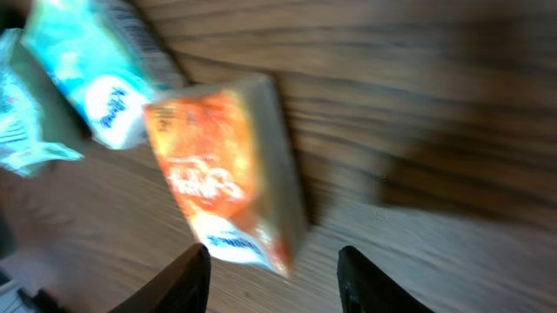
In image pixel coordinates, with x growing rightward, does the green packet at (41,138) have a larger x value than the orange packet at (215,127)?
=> no
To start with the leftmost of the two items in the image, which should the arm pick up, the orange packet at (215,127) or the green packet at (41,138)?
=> the green packet
